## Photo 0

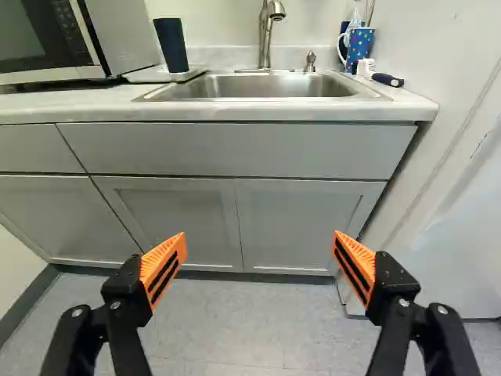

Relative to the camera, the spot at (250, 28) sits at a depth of 80.5 cm.
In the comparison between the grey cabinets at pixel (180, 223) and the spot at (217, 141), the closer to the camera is the spot at (217, 141).
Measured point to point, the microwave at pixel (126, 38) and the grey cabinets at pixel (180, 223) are 66.3 cm apart.
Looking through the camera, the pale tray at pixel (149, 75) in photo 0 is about 64.2 cm away.
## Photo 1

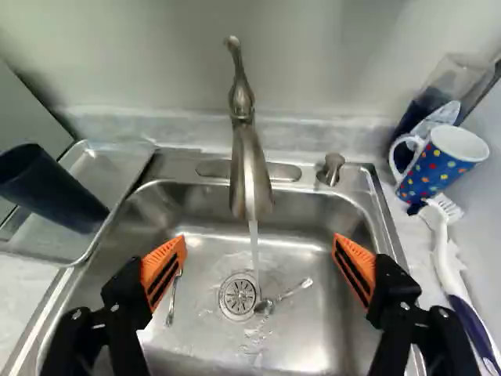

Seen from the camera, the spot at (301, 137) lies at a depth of 46.8 cm.
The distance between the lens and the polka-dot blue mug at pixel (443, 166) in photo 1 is 30.3 cm.
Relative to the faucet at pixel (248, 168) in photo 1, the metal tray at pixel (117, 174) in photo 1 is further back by 26.7 cm.
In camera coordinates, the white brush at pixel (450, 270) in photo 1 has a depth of 30.7 cm.
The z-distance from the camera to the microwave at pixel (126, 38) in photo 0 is 61.9 cm.
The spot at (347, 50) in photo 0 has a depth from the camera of 74.8 cm.
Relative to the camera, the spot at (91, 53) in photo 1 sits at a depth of 38.4 cm.
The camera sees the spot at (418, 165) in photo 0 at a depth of 46.8 cm.
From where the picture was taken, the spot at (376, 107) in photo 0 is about 41.6 cm away.
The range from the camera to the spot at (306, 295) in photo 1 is 48.8 cm.
